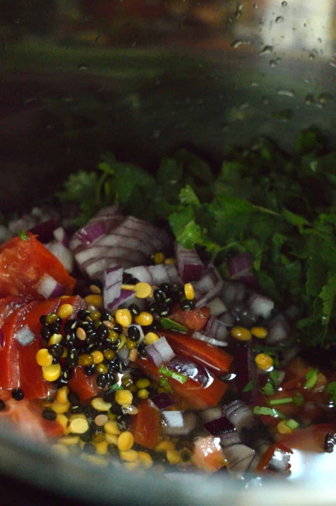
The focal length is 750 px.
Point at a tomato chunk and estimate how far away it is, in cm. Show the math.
Location: (188, 387)
Opposite edges: (135, 364), (219, 401)
Size in pixels = sqrt((219 - 135)^2 + (401 - 364)^2) = 92 px
Physical size ≈ 3.3 cm
Depth = focal length * physical size / size in pixels = 750 * 3.3 / 92 = 26.9 cm
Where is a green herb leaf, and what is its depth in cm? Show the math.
Location: (268, 412)
Opposite edges: (253, 408), (285, 417)
Size in pixels = sqrt((285 - 253)^2 + (417 - 408)^2) = 33 px
Physical size ≈ 1.2 cm
Depth = focal length * physical size / size in pixels = 750 * 1.2 / 33 = 27.3 cm
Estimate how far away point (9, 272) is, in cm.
28.5
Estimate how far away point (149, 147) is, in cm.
34.8
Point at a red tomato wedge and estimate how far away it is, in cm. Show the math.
Location: (30, 352)
Opposite edges: (28, 397), (41, 301)
Size in pixels = sqrt((41 - 28)^2 + (397 - 301)^2) = 97 px
Physical size ≈ 3.5 cm
Depth = focal length * physical size / size in pixels = 750 * 3.5 / 97 = 27.1 cm
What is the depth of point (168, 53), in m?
0.32
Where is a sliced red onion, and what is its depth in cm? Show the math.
Location: (246, 371)
Opposite edges: (244, 344), (248, 401)
Size in pixels = sqrt((248 - 244)^2 + (401 - 344)^2) = 57 px
Physical size ≈ 2.1 cm
Depth = focal length * physical size / size in pixels = 750 * 2.1 / 57 = 27.6 cm
